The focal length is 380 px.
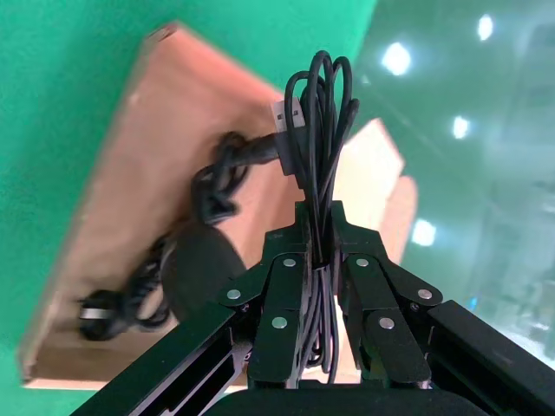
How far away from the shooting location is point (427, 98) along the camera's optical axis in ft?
1.780

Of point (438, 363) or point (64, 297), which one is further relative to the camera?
point (64, 297)

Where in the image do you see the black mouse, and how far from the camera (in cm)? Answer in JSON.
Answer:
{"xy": [199, 265], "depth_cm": 27.1}

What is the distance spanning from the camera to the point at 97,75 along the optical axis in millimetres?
261

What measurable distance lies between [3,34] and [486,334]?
285 millimetres

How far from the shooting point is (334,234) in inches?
5.26

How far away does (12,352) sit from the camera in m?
0.254

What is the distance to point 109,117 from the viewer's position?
10.59 inches

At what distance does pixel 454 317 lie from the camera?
0.089 m

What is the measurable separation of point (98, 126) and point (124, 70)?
4.4cm

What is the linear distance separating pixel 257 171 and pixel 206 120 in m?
0.066

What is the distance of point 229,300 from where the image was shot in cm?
9.9

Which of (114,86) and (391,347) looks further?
(114,86)

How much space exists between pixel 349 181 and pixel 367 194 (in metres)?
0.044

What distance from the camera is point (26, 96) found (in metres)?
0.240

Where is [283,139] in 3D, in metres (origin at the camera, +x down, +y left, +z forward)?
(-0.026, -0.002, 0.146)

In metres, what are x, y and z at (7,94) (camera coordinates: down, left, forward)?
(-0.068, 0.161, 0.234)

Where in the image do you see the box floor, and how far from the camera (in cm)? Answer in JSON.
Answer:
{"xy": [145, 156], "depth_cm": 28.5}
